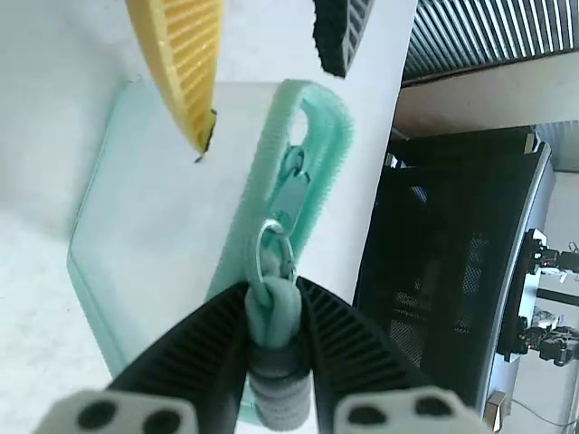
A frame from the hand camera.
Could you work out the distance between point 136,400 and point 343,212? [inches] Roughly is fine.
18 in
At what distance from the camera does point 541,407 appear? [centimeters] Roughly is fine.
170 cm
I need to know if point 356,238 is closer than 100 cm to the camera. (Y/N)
Y
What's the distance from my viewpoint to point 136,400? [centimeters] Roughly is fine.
7 cm
